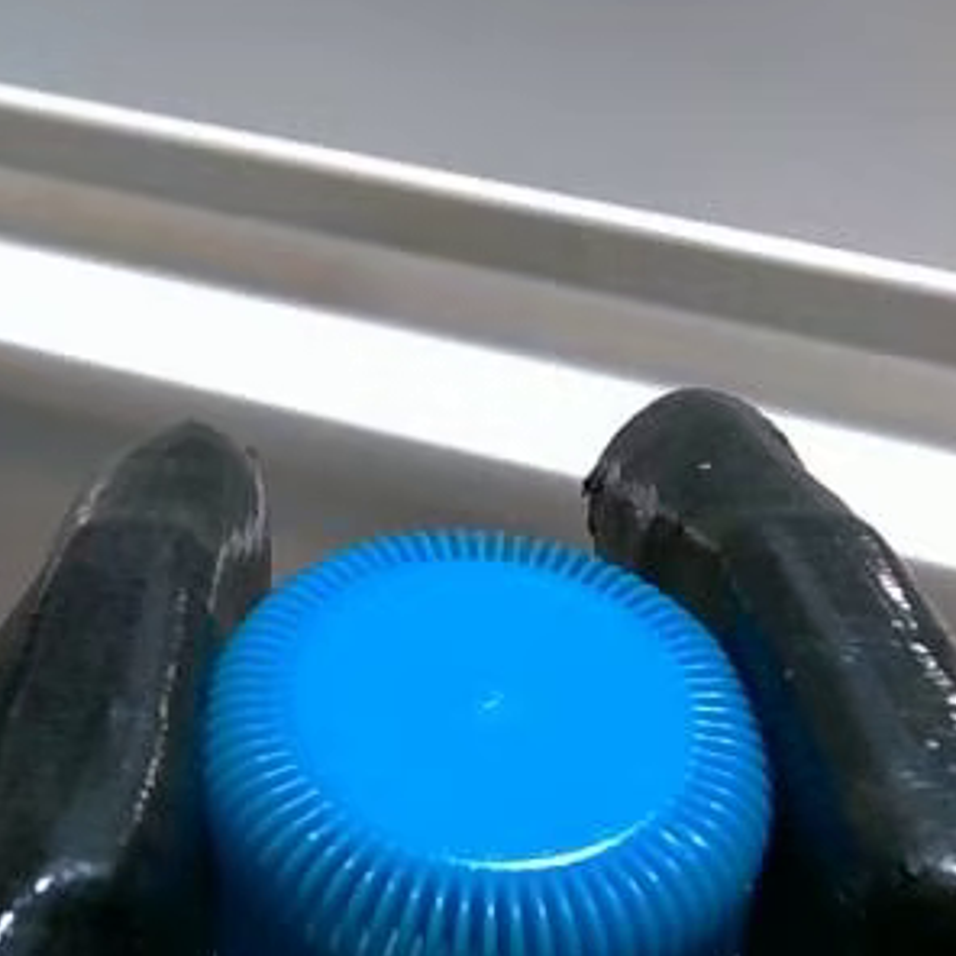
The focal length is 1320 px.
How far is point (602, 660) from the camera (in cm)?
6.8
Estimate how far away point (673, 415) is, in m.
0.091
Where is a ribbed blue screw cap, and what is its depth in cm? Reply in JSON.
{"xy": [489, 809], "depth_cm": 6.1}
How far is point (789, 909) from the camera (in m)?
0.063
